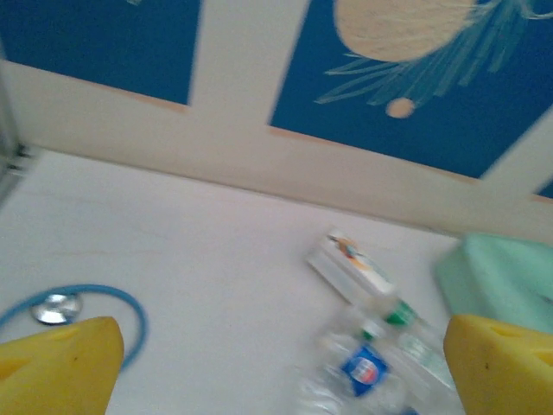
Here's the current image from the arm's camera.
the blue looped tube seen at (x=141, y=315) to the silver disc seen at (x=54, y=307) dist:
0.10 m
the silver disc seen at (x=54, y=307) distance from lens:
0.39 m
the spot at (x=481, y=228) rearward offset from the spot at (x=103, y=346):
0.65 m
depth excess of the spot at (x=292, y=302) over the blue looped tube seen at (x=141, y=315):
0.08 m
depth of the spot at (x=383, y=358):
0.43 m
